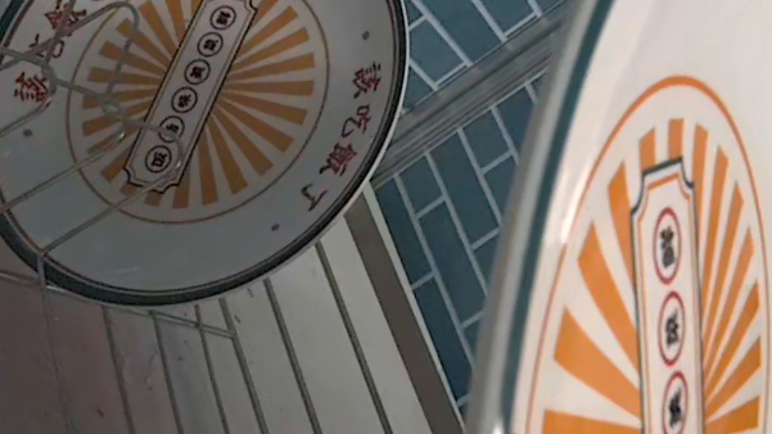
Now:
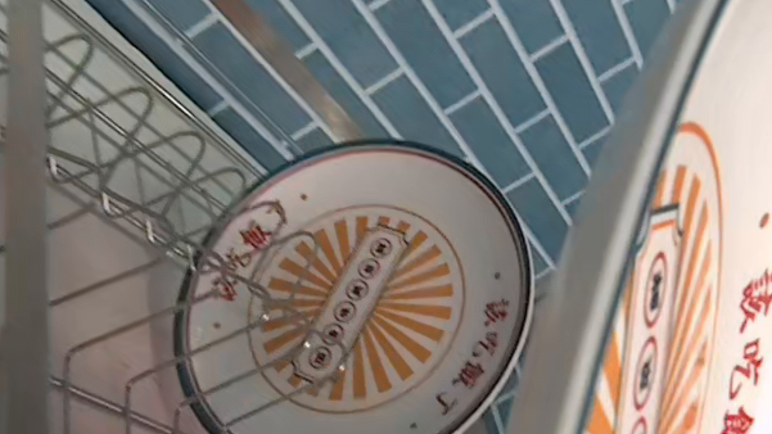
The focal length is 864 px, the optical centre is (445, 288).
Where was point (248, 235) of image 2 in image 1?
[55, 17]
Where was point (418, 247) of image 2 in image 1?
[268, 11]
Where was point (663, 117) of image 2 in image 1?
moved
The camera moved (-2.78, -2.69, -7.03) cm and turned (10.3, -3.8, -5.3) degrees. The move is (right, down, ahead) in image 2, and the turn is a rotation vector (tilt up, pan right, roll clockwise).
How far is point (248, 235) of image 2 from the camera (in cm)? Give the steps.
Match in image 1: (55, 17)
Lens distortion: small, but non-square pixels can throw off triangulation
Depth by eye ≈ 46.1 cm
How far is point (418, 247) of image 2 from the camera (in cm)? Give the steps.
Match in image 1: (268, 11)
Lens distortion: small, but non-square pixels can throw off triangulation
Depth by eye ≈ 44.8 cm
